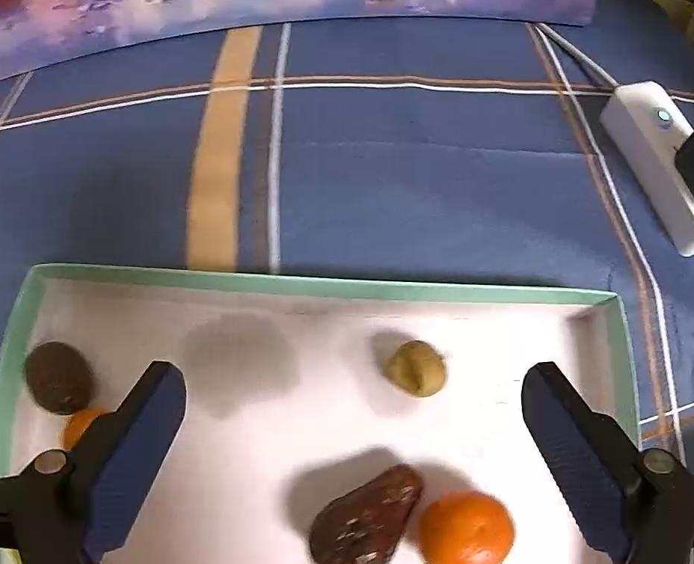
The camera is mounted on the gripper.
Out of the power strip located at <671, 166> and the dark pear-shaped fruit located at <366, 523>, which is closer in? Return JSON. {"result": "dark pear-shaped fruit"}
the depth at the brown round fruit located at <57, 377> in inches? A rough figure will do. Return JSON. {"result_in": 7}
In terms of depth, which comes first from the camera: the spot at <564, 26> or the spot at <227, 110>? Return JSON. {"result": "spot at <227, 110>"}
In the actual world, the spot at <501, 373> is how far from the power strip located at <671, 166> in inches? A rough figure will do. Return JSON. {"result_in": 6}
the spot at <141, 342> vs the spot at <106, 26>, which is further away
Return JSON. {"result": "spot at <106, 26>"}
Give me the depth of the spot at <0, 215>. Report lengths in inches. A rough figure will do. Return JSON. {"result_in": 9}
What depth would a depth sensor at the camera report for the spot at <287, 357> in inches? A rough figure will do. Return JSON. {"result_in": 8}
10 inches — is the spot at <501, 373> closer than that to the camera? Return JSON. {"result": true}
